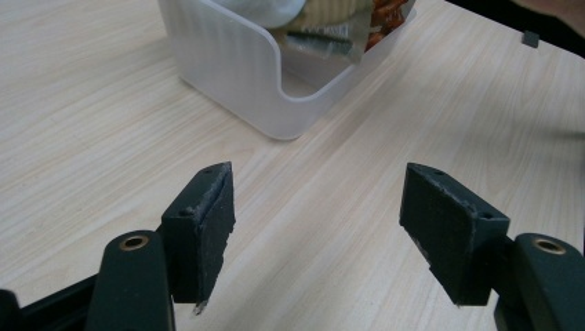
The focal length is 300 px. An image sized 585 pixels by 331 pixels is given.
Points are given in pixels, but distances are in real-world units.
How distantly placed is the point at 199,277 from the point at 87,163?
0.578 feet

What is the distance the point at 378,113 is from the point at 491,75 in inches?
7.24

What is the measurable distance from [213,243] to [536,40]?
21.42 inches

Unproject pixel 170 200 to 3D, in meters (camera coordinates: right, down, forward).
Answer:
(-0.078, 0.022, 0.192)

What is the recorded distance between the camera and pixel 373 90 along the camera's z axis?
29.7 cm

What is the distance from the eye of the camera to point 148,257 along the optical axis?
60 millimetres

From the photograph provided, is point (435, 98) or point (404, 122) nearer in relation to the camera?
point (404, 122)

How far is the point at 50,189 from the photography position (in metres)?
0.185

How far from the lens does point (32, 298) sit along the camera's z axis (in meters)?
0.147

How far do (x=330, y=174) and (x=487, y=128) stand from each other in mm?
177

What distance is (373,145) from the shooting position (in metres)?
0.250

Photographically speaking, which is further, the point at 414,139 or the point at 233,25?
the point at 414,139

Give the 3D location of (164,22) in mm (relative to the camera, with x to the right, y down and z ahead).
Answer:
(-91, -101, 211)

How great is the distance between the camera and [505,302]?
67mm

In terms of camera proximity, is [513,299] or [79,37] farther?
[79,37]

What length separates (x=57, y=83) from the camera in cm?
24.0

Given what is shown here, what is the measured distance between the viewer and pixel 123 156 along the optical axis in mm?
207
